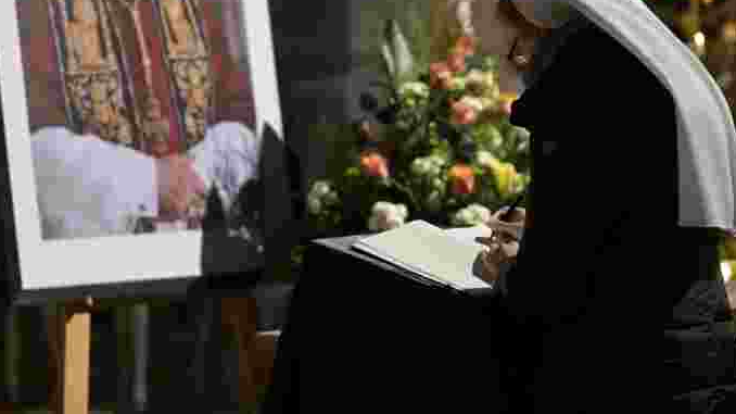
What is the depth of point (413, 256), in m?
6.93
